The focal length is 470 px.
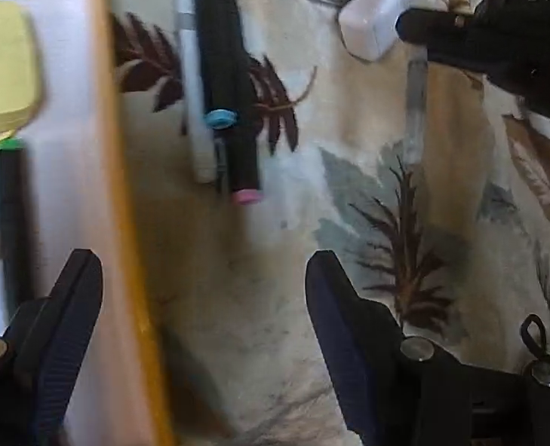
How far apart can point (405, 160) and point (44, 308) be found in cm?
26.1

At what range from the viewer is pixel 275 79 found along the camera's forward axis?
0.856ft

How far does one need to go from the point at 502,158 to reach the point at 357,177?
17.0 cm

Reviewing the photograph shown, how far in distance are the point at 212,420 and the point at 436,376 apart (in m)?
0.155

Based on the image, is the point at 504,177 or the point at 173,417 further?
the point at 504,177

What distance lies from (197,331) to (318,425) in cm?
7.3

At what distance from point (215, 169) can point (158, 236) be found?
0.144 ft

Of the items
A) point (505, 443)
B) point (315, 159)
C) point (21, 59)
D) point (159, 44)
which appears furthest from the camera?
point (315, 159)

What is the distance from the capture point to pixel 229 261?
0.227m

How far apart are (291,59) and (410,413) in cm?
23.8

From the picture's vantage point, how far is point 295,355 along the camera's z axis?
0.764 feet

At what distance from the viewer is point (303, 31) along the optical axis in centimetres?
28.1

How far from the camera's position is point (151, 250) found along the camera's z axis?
0.209 m

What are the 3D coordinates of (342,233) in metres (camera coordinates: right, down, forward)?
(0.038, 0.007, 0.263)

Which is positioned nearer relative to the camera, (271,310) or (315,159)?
(271,310)

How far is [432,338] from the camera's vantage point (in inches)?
11.29

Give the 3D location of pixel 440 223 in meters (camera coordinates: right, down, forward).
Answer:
(0.114, 0.004, 0.308)

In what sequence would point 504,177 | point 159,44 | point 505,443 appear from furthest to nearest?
point 504,177 > point 159,44 > point 505,443

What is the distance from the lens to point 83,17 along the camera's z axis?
0.204 meters

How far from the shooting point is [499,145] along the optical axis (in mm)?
366

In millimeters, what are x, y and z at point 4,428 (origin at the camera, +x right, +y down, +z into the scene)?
(-43, 37, 63)

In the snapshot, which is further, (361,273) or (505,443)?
(361,273)

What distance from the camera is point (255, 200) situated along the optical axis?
230 mm
